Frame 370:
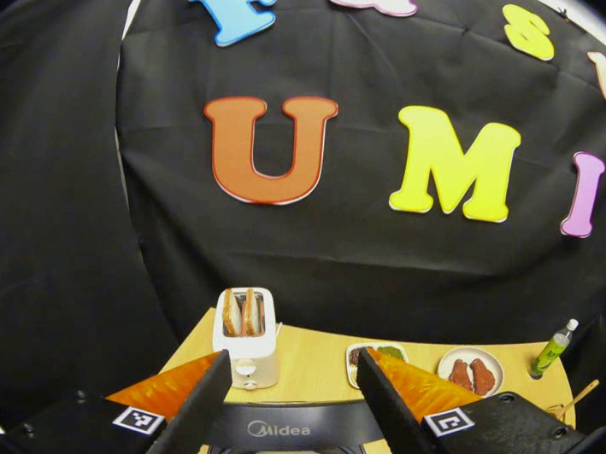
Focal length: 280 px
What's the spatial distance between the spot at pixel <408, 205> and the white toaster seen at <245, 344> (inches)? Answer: 18.8
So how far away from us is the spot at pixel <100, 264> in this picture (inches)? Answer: 22.7
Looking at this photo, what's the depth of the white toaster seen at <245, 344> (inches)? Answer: 15.8
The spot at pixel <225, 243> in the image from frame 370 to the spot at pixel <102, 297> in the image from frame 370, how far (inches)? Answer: 15.9
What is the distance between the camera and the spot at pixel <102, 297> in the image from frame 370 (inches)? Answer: 23.0
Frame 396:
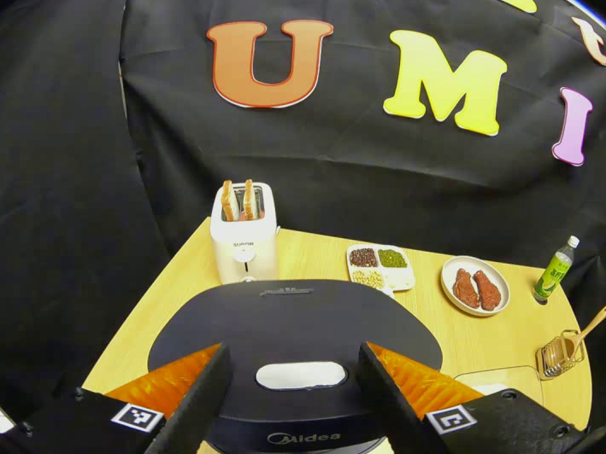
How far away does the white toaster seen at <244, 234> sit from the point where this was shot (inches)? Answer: 16.4
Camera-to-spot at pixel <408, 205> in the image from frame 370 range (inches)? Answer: 23.3
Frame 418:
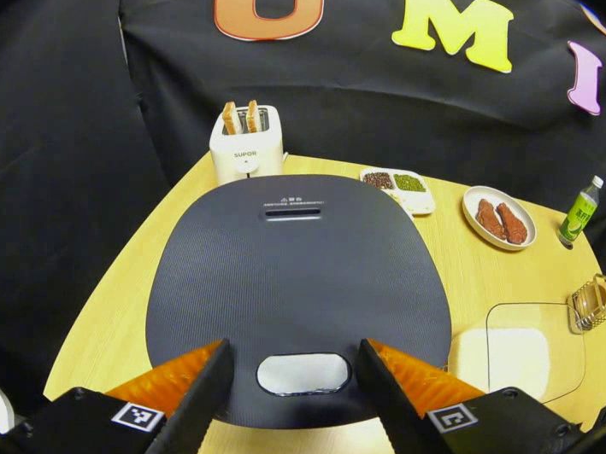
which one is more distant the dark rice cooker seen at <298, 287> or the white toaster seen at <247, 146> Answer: white toaster
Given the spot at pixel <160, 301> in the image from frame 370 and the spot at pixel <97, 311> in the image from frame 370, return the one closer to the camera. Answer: spot at pixel <97, 311> in the image from frame 370
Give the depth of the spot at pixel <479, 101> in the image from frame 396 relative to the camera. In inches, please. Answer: 20.1
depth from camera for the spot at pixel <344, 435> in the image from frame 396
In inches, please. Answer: 4.2
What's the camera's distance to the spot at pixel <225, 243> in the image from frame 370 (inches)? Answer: 27.2
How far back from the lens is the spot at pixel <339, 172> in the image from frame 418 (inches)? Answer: 22.3
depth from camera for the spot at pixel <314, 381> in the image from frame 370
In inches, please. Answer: 18.9
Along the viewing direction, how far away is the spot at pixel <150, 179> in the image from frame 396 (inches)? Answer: 28.2
